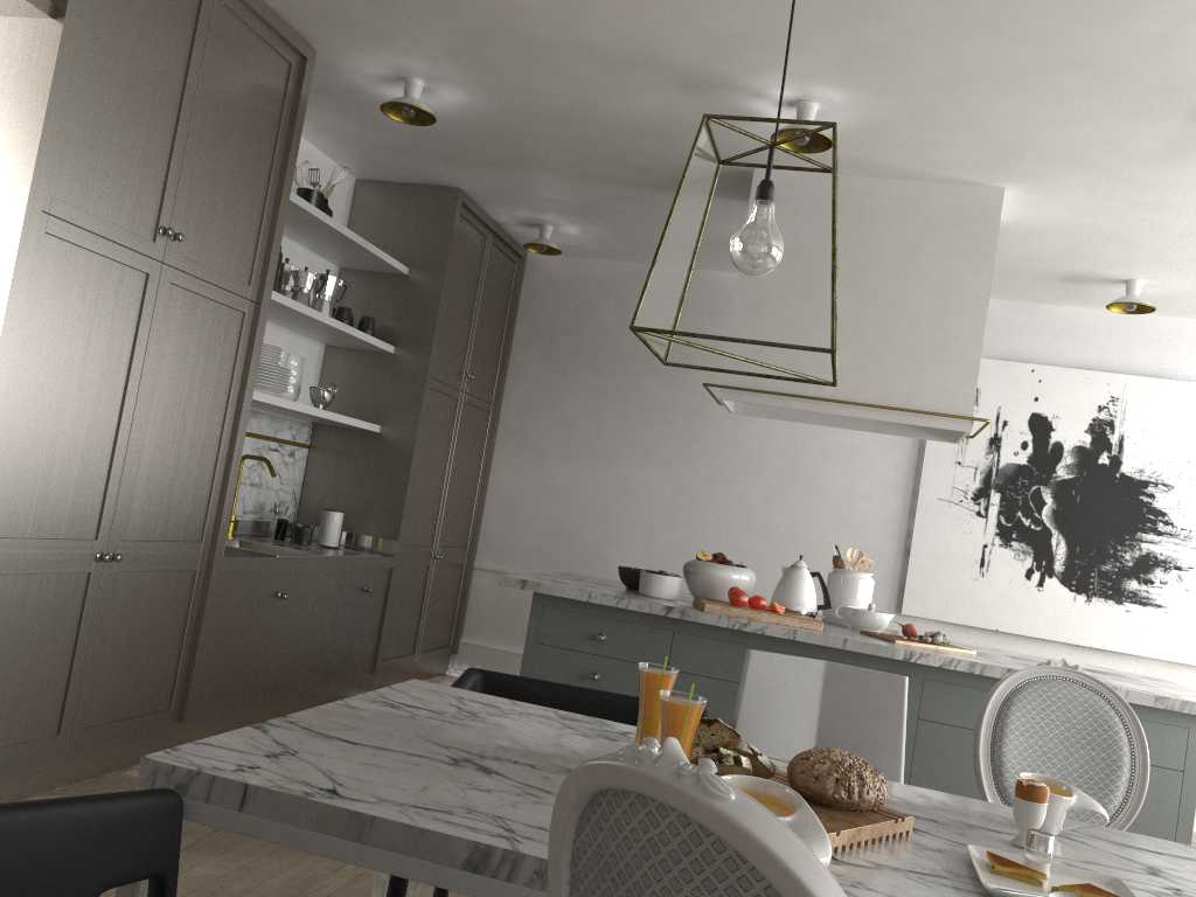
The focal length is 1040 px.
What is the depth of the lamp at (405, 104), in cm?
362.2
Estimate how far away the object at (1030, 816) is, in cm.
161.5
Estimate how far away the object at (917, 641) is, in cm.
358.5
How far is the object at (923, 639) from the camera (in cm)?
355.0
